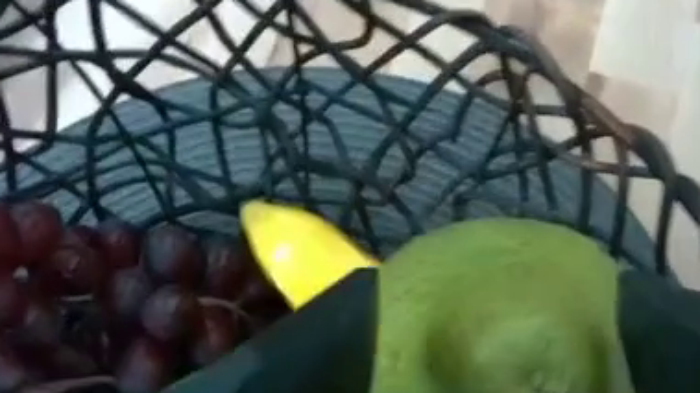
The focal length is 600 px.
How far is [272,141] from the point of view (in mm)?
235

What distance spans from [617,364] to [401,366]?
0.04 metres

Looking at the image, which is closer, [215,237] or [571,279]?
[571,279]

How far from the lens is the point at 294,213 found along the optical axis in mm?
221

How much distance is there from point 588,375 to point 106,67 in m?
0.17

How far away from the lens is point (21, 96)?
0.30 meters

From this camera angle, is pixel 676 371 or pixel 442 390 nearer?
pixel 676 371

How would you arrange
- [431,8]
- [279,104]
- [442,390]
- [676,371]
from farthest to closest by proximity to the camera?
1. [279,104]
2. [431,8]
3. [442,390]
4. [676,371]

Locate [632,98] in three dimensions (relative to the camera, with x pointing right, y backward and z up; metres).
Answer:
(0.131, -0.260, 0.046)

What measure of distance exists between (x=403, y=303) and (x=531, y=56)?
73mm

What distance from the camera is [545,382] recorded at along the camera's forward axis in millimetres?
100

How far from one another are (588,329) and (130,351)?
6.00 inches

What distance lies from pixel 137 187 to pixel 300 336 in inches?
7.17

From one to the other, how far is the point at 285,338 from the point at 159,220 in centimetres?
17.9

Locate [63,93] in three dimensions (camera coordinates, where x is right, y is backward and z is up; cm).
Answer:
(-13.0, -29.9, 4.8)

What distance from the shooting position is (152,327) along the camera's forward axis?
204 millimetres

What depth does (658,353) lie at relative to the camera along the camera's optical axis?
83mm

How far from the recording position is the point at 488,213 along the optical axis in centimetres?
21.1

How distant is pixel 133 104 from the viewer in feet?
0.75

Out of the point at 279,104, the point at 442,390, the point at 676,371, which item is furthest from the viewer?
the point at 279,104

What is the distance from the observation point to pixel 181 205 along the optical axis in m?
0.24

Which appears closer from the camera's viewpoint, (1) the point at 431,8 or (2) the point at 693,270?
(1) the point at 431,8

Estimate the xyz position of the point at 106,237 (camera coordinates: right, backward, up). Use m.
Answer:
(-0.080, -0.215, -0.014)
